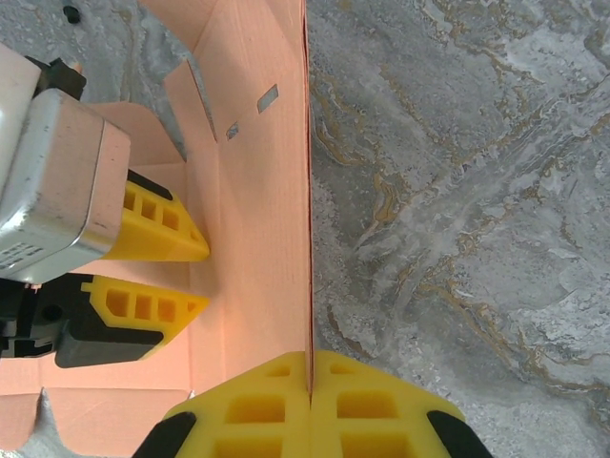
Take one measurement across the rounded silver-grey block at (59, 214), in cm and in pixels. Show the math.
True span ≈ 5.2 cm
Edge pixels: (50, 279), (76, 100)
Apparent span = √((76 - 50)² + (279 - 100)²) = 181 px
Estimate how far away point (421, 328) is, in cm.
21.3
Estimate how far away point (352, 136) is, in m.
0.221
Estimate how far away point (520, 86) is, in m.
0.212
